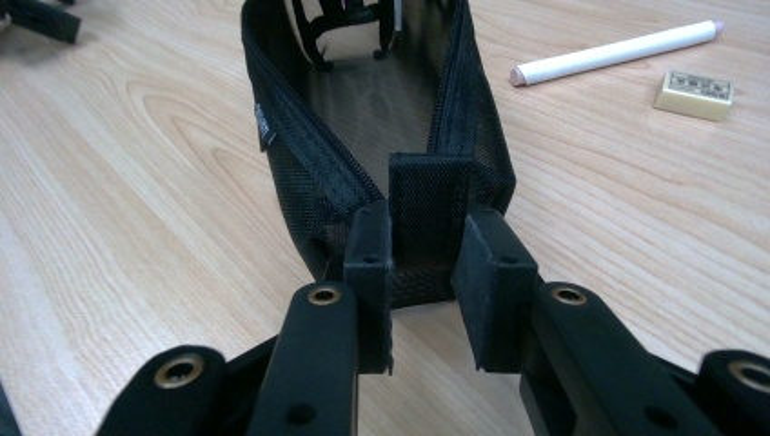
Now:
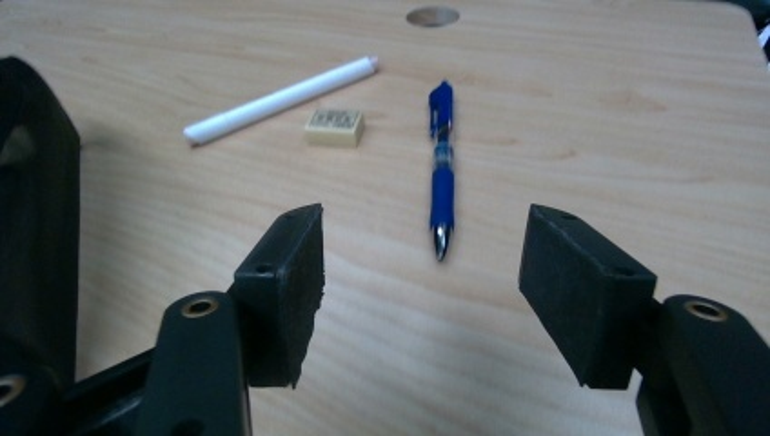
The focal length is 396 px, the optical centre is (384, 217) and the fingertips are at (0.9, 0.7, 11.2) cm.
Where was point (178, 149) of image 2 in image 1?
[501, 86]
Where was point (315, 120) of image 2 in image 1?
[674, 83]
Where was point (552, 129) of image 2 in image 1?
out of view
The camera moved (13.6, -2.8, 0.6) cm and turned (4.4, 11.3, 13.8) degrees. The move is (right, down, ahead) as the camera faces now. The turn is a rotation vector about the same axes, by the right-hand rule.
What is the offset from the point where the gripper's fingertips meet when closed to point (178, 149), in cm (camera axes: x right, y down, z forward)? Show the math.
In image 1: (501, 86)
Lens distortion: small
Corrected for the turn = (501, 86) rotated by (-4.4, -11.3, -13.8) degrees = (390, 109)
Parallax in x = 390 - 178 = 212 px
Pixels from centre = 390 - 384 = 6 px
Depth = (focal length × move right - pixels from centre × move ahead) / parallax = (396 × 13.6 - 6 × 0.6) / 212 = (5385.6 - 3.6) / 212 = 5382 / 212 = 25.4 cm
Right of the camera = (x - centre x) × depth / focal length = (178 - 384) × 25.4 / 396 = -13.2 cm
Down from the camera = (y - centre y) × depth / focal length = (149 - 217) × 25.4 / 396 = -4.4 cm
From the fingertips = (right, down, depth) - fingertips = (-13.2, -4.4, 25.4) - (0.9, 0.7, 11.2) = (-14.1, -5.1, 14.2) cm
Would closing now pinch that exact spot? no
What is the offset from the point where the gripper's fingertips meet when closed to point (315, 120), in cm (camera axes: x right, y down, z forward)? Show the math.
In image 1: (674, 83)
Lens distortion: small
Corrected for the turn = (674, 83) rotated by (-4.4, -11.3, -13.8) degrees = (533, 80)
Parallax in x = 533 - 315 = 218 px
Pixels from centre = 533 - 384 = 149 px
Depth = (focal length × move right - pixels from centre × move ahead) / parallax = (396 × 13.6 - 149 × 0.6) / 218 = (5385.6 - 89.4) / 218 = 5296.2 / 218 = 24.3 cm
Right of the camera = (x - centre x) × depth / focal length = (315 - 384) × 24.3 / 396 = -4.2 cm
Down from the camera = (y - centre y) × depth / focal length = (120 - 217) × 24.3 / 396 = -6.0 cm
From the fingertips = (right, down, depth) - fingertips = (-4.2, -6.0, 24.3) - (0.9, 0.7, 11.2) = (-5.1, -6.7, 13.1) cm
Would closing now pinch that exact spot? no
